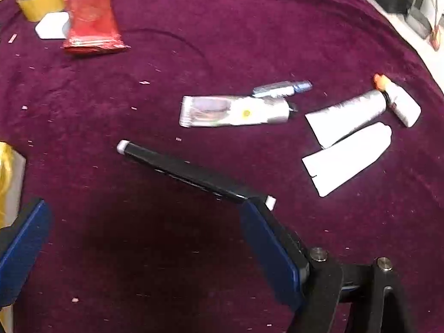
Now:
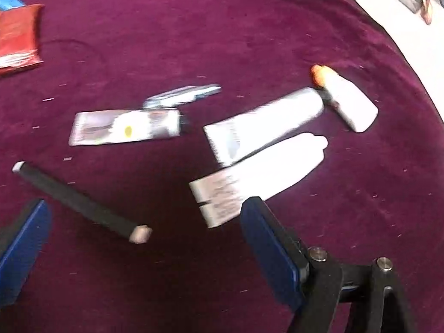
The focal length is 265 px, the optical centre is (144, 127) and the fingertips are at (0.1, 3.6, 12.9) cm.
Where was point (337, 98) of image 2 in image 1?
[394, 100]
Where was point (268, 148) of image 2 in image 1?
[355, 133]
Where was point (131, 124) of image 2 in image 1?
[248, 108]
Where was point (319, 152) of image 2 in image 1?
[388, 138]
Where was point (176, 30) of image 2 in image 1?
[261, 34]
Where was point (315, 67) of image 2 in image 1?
[375, 76]
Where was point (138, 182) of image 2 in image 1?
[258, 159]
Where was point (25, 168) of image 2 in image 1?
[131, 147]
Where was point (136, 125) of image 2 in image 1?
[254, 109]
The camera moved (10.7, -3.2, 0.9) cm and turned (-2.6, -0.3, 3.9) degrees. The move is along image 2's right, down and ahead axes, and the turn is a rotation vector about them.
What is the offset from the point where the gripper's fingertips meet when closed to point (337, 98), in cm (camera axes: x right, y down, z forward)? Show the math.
Same point in image 1: (394, 100)
Lens distortion: too large to triangulate
Estimated depth ≈ 17.4 cm
Right of the camera ≈ 15.9 cm
Down from the camera ≈ -2.4 cm
Offset = (right, down, depth) − fingertips = (15.9, -2.4, 17.4) − (0.1, 3.6, 12.9) = (15.8, -6.0, 4.5) cm
Would the fingertips close on that exact spot? no
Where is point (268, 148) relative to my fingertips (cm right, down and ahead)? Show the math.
Same point in image 1: (355, 133)
Lens distortion: too large to triangulate
Estimated depth ≈ 18.0 cm
Right of the camera ≈ 9.2 cm
Down from the camera ≈ 1.5 cm
Offset = (right, down, depth) − fingertips = (9.2, 1.5, 18.0) − (0.1, 3.6, 12.9) = (9.1, -2.1, 5.1) cm
Would the fingertips close on that exact spot? no
